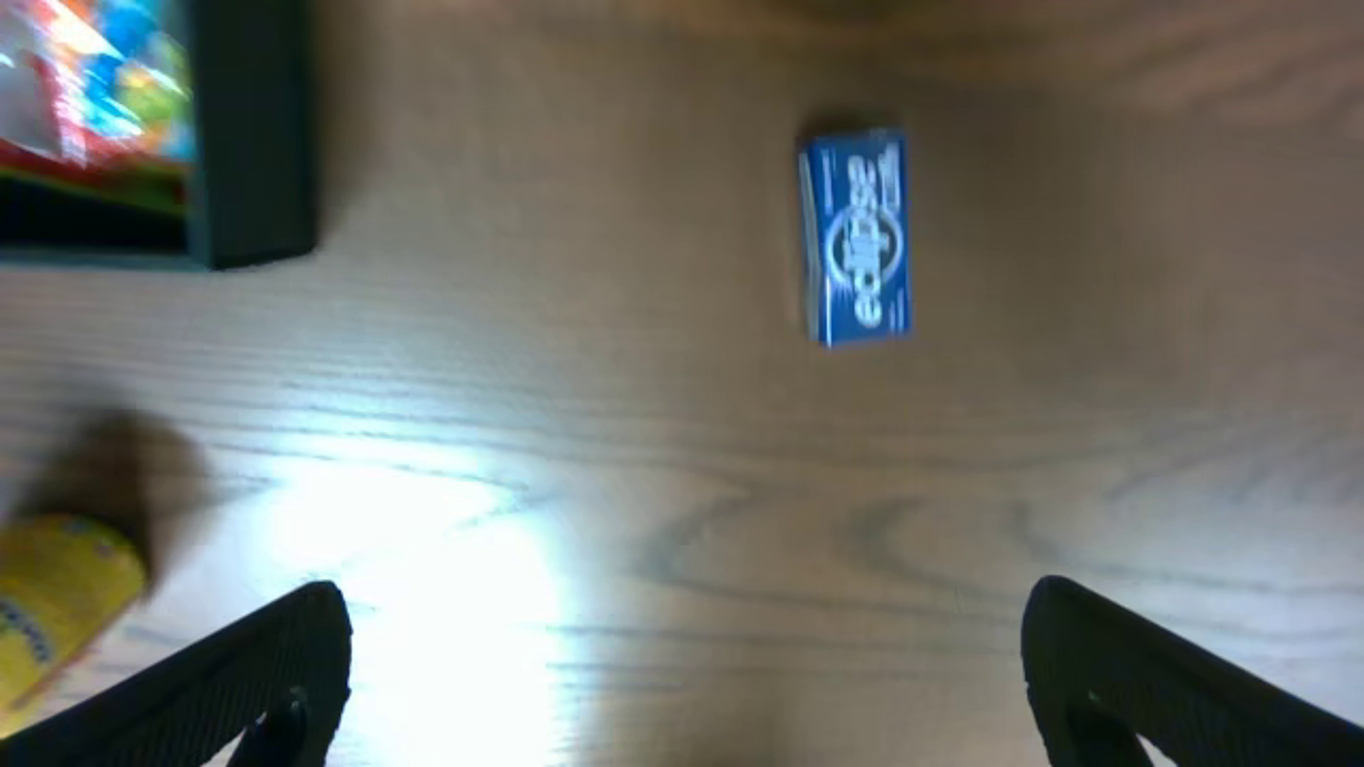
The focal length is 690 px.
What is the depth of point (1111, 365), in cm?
31.5
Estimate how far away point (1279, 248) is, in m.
0.317
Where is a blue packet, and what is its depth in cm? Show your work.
Position in the image: (855, 162)
Endpoints: (852, 135), (859, 340)
Size in the image = √((859 − 852)² + (340 − 135)²) = 205 px
True size ≈ 7.6 cm
Distance = focal length × true size ÷ size in the image = 690 × 7.6 ÷ 205 = 25.6 cm
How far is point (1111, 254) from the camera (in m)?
0.303
